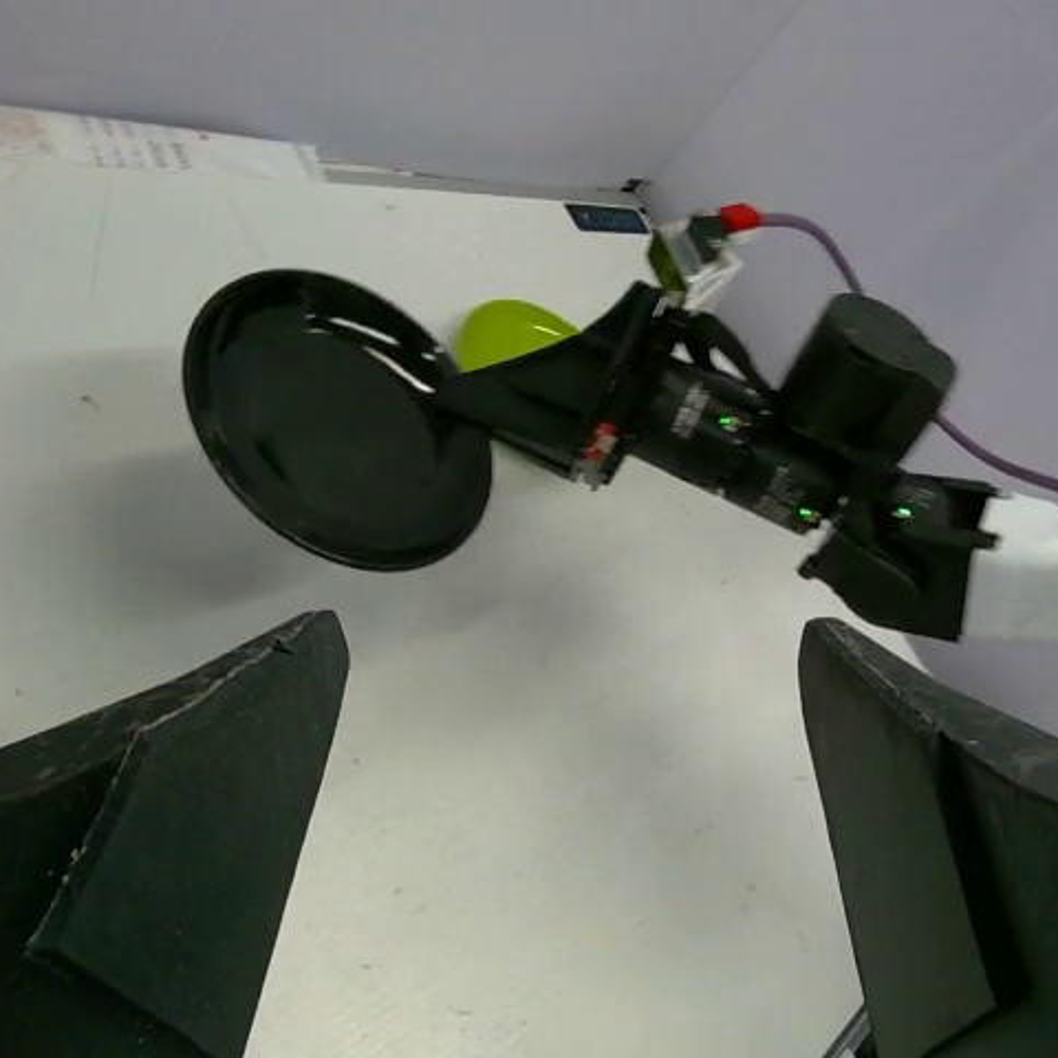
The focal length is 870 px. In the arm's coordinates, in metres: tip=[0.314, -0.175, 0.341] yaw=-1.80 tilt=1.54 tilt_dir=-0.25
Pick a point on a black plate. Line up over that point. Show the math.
Black plate: at (309, 375)
Spot straight below the gripper: (145, 958)
Offset right in the picture: about -0.026 m, ignoring height (the point only appears right of the landing spot because of the viewpoint)
Offset up in the picture: about 0.225 m
Picture right, in the arm's axes = (cos(yaw), sin(yaw)) = (cos(-1.80), sin(-1.80)) = (-0.227, -0.974)
Picture up, in the arm's axes = (-sin(yaw), cos(yaw)) = (0.974, -0.227)
Move = offset right * picture right + offset up * picture up = -0.026 * (-0.227, -0.974) + 0.225 * (0.974, -0.227) = (0.225, -0.026) m
New position = tip + move = (0.314, -0.175) + (0.225, -0.026) = (0.539, -0.201) m
Distance to move = sqrt(0.225^2 + (-0.026)^2) = 0.226 m
Lined up to begin with (within 0.02 m)? 0.226 >= 0.02, so no
